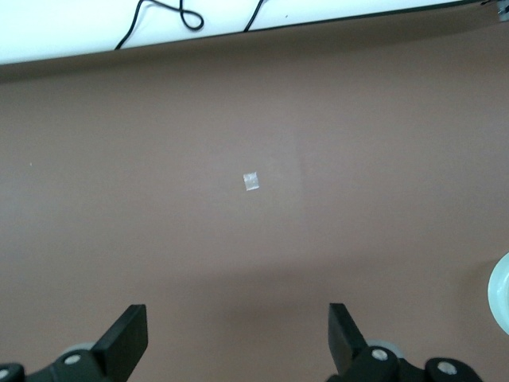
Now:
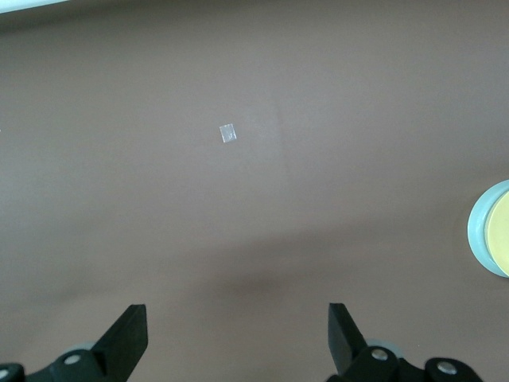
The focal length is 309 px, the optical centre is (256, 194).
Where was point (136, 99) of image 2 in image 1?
[164, 144]
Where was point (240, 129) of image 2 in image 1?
[263, 178]
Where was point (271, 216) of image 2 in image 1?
[289, 265]
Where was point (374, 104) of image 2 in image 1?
[394, 161]
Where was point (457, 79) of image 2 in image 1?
[475, 142]
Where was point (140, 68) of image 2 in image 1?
[170, 115]
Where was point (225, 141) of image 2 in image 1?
[248, 188]
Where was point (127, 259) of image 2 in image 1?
[141, 301]
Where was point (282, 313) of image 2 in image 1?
[296, 367]
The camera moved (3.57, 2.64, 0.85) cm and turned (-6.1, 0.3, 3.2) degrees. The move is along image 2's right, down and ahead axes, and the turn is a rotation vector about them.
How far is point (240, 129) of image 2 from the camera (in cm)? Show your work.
Same point in image 1: (263, 178)
Lens distortion: small
Without the rotation = (263, 178) rotated by (6.1, -0.3, -3.2) degrees = (260, 144)
Shift in x = 260 − 240 = 20 px
Pixels from centre = 260 − 256 = 4 px
Depth = (focal length × move right − pixels from centre × move ahead) / shift = (309 × 3.57 − 4 × 0.85) / 20 = (1103.13 − 3.4) / 20 = 1099.73 / 20 = 55.0 cm
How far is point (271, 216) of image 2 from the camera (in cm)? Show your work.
Same point in image 1: (289, 265)
Lens distortion: small
Without the rotation = (289, 265) rotated by (6.1, -0.3, -3.2) degrees = (290, 229)
Shift in x = 290 − 271 = 19 px
Pixels from centre = 290 − 256 = 34 px
Depth = (focal length × move right − pixels from centre × move ahead) / shift = (309 × 3.57 − 34 × 0.85) / 19 = (1103.13 − 28.9) / 19 = 1074.23 / 19 = 56.5 cm
